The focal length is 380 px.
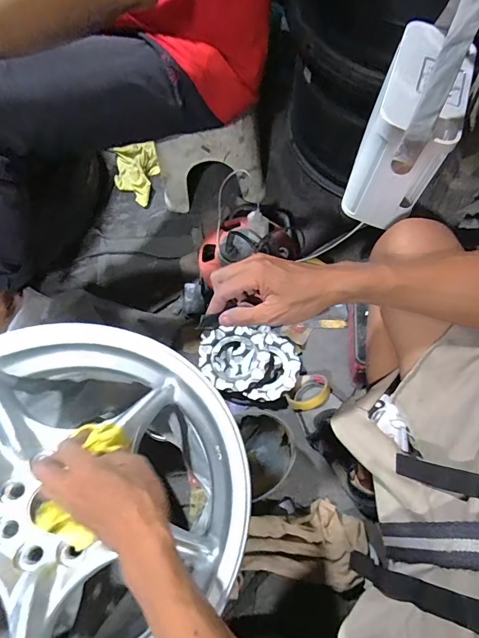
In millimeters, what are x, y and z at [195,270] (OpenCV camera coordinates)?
(-92, -104, 888)

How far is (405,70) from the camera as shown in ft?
1.536

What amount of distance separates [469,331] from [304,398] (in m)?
0.355

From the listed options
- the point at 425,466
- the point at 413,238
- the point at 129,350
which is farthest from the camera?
the point at 129,350

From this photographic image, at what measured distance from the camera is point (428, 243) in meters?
0.438

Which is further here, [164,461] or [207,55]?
[164,461]

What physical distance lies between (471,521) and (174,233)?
0.856 metres

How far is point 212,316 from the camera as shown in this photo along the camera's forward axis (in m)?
0.438

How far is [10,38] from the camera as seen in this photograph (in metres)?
0.447

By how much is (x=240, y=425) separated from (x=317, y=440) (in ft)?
0.474

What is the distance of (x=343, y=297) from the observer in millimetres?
396

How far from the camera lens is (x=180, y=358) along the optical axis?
49.4 centimetres

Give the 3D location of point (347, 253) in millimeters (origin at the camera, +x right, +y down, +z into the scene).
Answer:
(269, -157, 928)

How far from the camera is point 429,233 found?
17.53 inches

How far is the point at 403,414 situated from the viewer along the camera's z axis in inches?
18.19

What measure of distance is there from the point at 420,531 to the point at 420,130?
0.434m

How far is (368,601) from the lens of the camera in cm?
39.1

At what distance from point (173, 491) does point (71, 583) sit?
1.063 ft

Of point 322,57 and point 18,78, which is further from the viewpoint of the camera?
point 322,57

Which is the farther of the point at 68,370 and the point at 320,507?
the point at 320,507

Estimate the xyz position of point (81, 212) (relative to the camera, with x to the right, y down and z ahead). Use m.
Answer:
(-0.339, -0.227, 0.917)

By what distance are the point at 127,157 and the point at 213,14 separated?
17.50 inches

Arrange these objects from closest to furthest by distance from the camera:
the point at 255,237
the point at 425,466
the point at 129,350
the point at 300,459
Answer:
1. the point at 425,466
2. the point at 129,350
3. the point at 300,459
4. the point at 255,237
